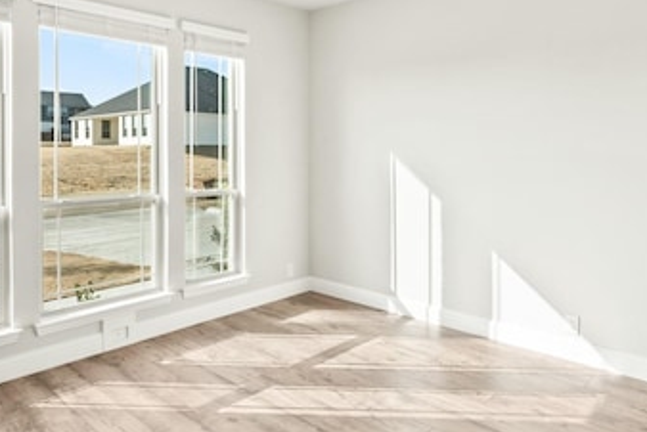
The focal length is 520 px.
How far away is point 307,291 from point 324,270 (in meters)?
0.28

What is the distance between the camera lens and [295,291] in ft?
17.4

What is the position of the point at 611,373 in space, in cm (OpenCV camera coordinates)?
(186, 99, 353)

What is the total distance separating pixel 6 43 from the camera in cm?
321

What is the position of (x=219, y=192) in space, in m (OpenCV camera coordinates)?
(-0.92, -0.23, 4.61)

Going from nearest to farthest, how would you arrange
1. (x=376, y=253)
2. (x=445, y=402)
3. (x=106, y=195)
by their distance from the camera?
1. (x=445, y=402)
2. (x=106, y=195)
3. (x=376, y=253)

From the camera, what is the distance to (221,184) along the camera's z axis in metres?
4.66

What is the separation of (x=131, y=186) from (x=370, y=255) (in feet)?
7.21

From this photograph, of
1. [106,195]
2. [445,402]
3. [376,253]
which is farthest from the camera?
[376,253]

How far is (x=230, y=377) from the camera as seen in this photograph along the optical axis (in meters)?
3.50

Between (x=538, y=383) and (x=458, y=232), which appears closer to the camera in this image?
(x=538, y=383)

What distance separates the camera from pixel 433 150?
4.34 meters

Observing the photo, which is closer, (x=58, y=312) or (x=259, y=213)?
(x=58, y=312)

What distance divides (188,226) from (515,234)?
8.60ft

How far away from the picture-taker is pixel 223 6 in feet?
14.2

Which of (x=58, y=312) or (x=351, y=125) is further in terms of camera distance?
(x=351, y=125)

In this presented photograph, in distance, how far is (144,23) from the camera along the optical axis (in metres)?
3.80

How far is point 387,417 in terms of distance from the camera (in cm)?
303

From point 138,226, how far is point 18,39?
159 cm

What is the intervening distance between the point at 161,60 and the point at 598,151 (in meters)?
3.28

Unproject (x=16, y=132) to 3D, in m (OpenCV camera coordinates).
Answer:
(-1.98, -0.55, 3.30)

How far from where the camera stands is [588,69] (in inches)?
134

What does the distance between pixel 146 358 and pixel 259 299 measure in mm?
1355
